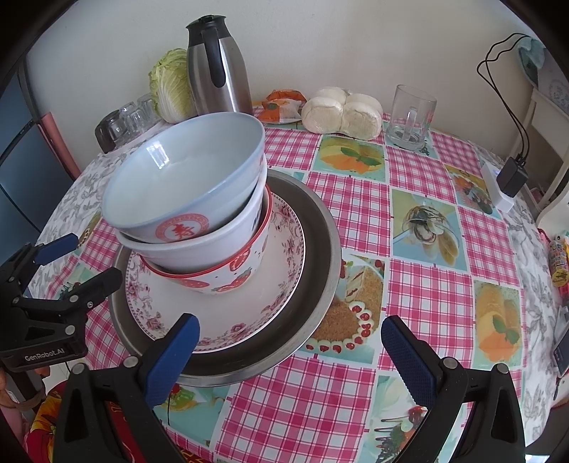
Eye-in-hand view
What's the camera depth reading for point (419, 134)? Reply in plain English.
It's about 12.0 inches away.
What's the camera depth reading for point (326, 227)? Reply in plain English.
It's about 7.3 inches away.
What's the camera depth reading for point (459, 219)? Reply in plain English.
It's about 9.9 inches away.
